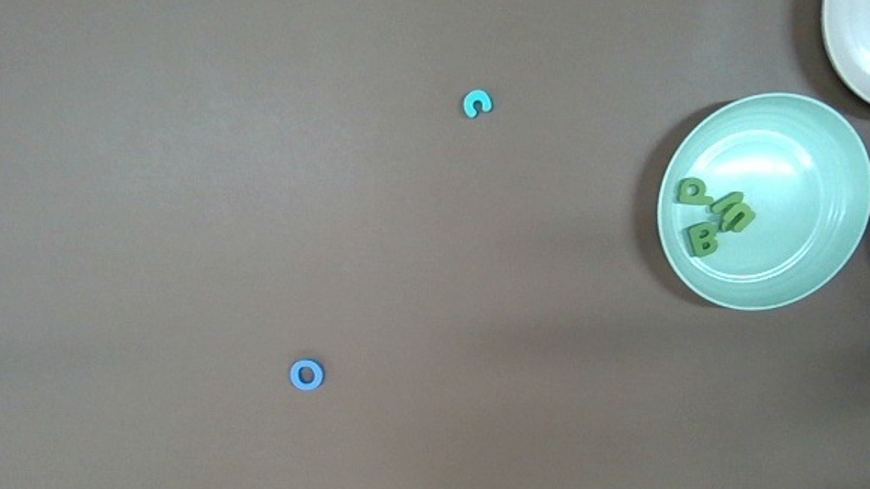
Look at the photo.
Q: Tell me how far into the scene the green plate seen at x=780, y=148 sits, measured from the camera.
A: 54.3 centimetres
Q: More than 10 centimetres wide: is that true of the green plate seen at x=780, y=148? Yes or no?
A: yes
